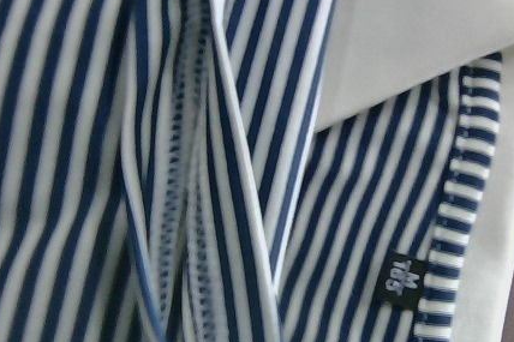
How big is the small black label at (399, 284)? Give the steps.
Real size ≈ 1.4 cm
Edges: (393, 303), (409, 257)
Size in the image = √((409 − 393)² + (303 − 257)²) = 49 px
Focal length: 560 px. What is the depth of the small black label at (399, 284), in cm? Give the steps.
Depth = focal length × real size ÷ size in the image = 560 × 1.4 ÷ 49 = 16.0 cm
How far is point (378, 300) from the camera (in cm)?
15.5
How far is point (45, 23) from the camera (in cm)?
13.1
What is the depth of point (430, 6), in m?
0.157
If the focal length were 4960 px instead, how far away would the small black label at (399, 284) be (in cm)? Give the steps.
Depth = focal length × real size ÷ size in the image = 4960 × 1.4 ÷ 49 = 141.7 cm
